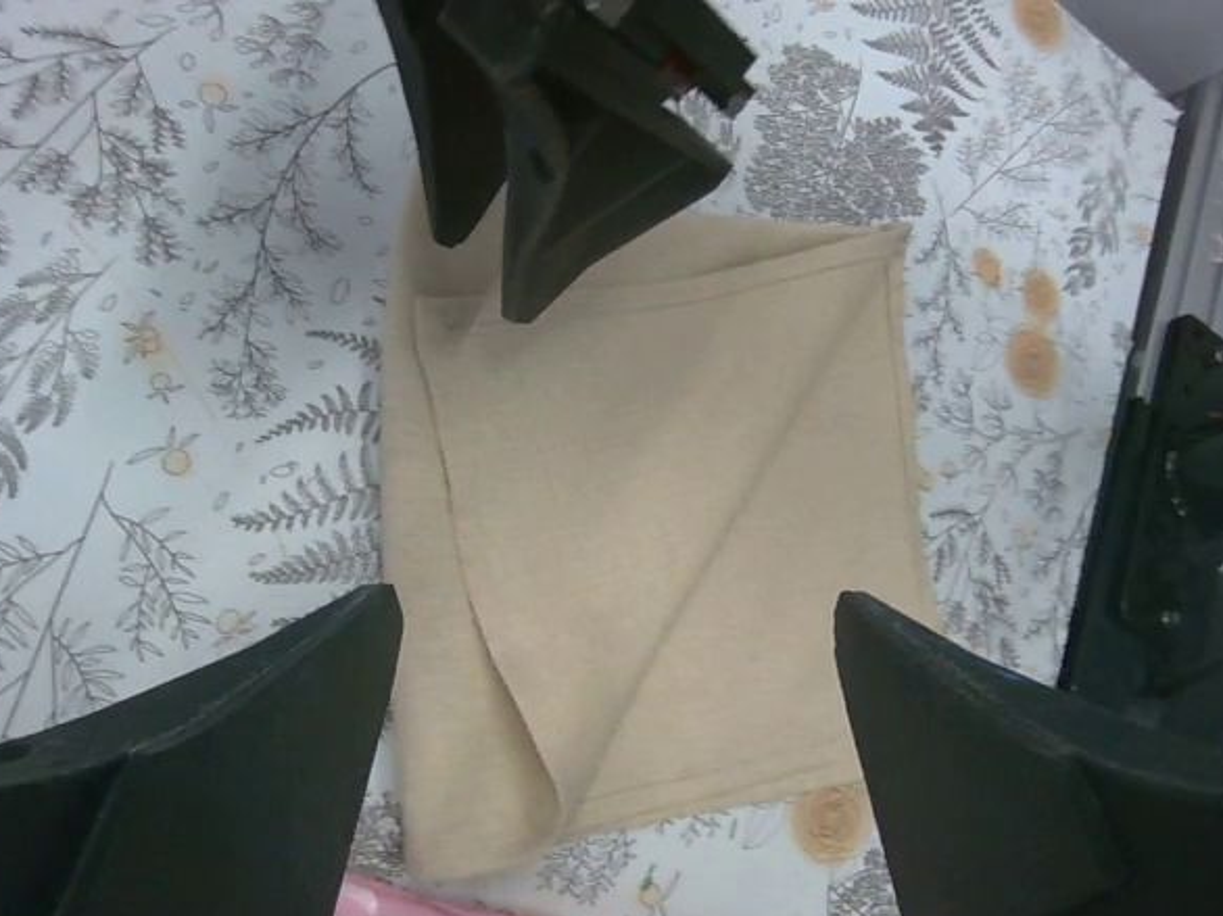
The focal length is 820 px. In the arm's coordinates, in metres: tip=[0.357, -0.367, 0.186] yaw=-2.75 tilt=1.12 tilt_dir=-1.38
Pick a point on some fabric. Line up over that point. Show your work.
Fabric: pixel (639, 485)
Going straight down, the gripper lands at: (452, 639)
Offset right in the image ≈ 0.073 m
Offset up in the image ≈ 0.063 m
Image right, in the arm's axes = (cos(yaw), sin(yaw)) = (cos(-2.75), sin(-2.75)) = (-0.924, -0.382)
Image up, in the arm's axes = (-sin(yaw), cos(yaw)) = (0.382, -0.924)
Move = offset right × image right + offset up × image up = 0.073 × (-0.924, -0.382) + 0.063 × (0.382, -0.924) = (-0.043, -0.086) m
Goal = tip + move = (0.357, -0.367) + (-0.043, -0.086) = (0.314, -0.453) m
Length of the move = √((-0.043)² + (-0.086)²) = 0.096 m
Lined up already (within 0.02 m)? 0.096 ≥ 0.02, so no
